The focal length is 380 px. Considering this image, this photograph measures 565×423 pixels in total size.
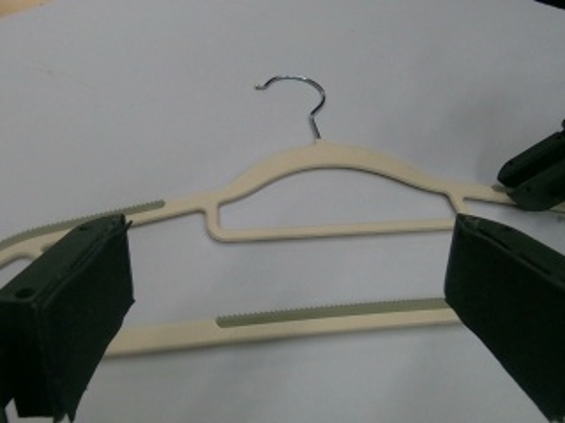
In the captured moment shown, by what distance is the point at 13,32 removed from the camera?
298 mm

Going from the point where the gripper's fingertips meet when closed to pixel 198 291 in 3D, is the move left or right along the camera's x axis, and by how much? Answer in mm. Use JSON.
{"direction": "left", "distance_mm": 41}

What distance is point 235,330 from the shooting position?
17.6 centimetres

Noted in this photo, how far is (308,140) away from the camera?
26.2 cm

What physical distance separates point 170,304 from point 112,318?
10.1cm

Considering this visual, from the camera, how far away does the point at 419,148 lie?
27.0 centimetres

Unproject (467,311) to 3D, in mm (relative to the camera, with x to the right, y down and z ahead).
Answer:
(43, 24, 94)

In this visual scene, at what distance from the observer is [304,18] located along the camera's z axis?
0.362 meters

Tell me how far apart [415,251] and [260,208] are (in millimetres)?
89

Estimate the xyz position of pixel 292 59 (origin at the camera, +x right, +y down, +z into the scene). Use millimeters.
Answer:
(8, -127, 320)

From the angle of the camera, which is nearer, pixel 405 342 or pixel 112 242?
pixel 112 242

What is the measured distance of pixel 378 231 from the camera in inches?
8.73

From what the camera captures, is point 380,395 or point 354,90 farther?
point 354,90

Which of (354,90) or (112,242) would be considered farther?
(354,90)

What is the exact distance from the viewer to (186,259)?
0.642ft

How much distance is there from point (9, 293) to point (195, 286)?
13.0cm

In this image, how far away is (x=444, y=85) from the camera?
1.050 feet

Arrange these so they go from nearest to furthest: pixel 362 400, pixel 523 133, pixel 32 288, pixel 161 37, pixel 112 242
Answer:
pixel 32 288 → pixel 112 242 → pixel 362 400 → pixel 523 133 → pixel 161 37

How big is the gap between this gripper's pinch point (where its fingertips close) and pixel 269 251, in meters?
0.093

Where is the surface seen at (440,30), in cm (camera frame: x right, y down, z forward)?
(14.9, -17.2, 37.7)

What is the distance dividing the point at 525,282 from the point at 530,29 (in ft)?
1.384

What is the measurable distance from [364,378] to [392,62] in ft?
0.861

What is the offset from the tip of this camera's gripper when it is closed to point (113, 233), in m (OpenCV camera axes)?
(-0.038, -0.002, -0.030)

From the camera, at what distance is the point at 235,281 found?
7.57 inches

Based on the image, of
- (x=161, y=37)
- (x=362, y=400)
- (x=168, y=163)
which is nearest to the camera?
(x=362, y=400)

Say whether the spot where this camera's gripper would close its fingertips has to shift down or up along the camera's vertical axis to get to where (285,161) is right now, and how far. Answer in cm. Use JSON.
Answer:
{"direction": "up", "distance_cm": 4.0}

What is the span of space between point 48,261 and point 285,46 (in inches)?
11.97
